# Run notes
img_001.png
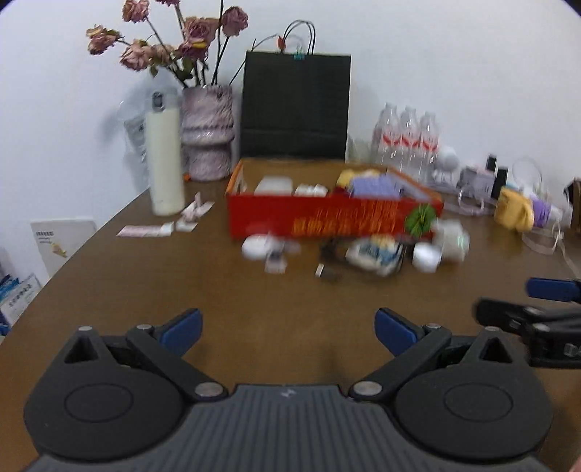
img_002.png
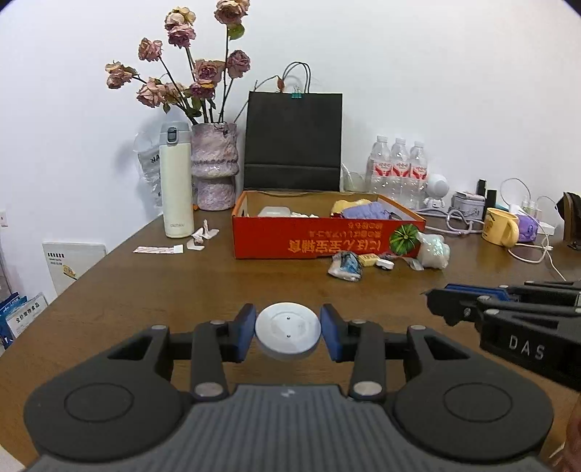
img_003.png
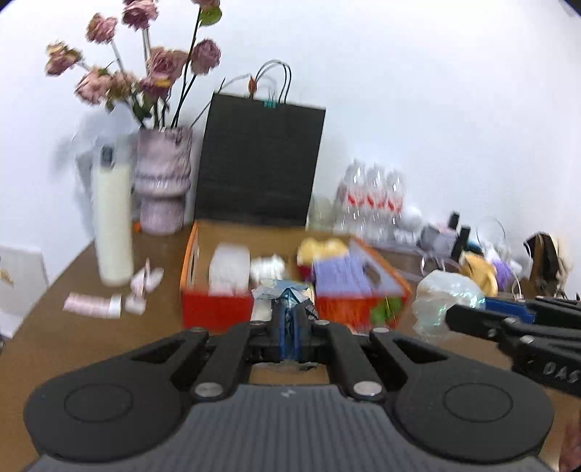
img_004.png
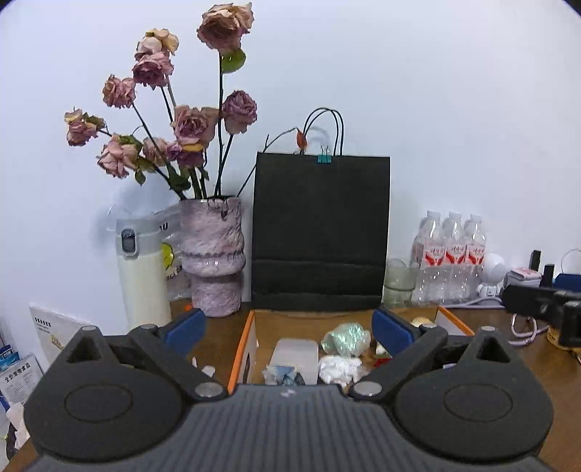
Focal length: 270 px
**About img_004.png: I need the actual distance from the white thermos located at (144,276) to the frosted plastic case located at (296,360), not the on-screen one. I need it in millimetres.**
223mm

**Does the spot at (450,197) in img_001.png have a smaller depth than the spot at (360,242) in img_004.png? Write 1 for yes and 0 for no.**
0

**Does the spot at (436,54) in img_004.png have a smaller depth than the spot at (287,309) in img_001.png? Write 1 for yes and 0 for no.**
0

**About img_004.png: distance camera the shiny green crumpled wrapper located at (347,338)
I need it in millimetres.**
386mm

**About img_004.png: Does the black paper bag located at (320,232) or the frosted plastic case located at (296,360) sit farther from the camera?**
the black paper bag

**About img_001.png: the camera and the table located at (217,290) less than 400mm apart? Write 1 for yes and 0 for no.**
1

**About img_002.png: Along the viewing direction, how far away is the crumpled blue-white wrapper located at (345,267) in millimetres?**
389mm

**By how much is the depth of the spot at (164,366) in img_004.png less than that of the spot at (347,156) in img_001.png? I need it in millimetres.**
637mm

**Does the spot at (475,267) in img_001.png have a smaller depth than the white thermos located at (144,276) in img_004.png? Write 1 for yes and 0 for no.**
0

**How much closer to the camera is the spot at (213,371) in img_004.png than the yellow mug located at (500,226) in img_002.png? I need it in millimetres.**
160mm

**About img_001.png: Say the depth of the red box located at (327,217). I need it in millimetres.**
371mm

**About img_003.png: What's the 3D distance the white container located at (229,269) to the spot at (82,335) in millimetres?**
251mm

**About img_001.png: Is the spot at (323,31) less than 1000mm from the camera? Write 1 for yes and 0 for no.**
1

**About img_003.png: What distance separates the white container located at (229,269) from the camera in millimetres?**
427mm

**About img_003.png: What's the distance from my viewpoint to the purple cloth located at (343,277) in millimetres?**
459mm

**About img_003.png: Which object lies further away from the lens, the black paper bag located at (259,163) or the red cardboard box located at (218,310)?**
the black paper bag

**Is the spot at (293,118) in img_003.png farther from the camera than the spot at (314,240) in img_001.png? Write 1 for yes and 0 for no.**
1

